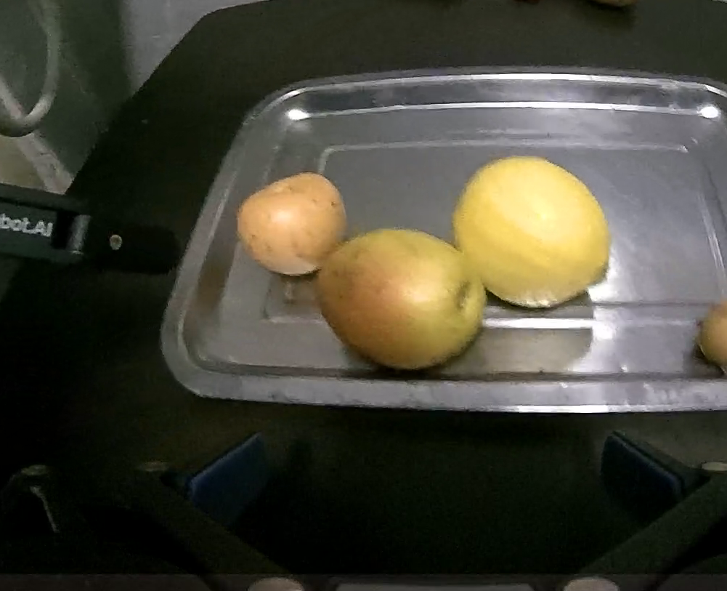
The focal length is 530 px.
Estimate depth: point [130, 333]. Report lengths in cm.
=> 25.9 cm
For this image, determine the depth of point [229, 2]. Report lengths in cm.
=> 46.1 cm
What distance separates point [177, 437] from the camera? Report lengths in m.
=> 0.220 m
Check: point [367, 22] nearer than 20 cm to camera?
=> No
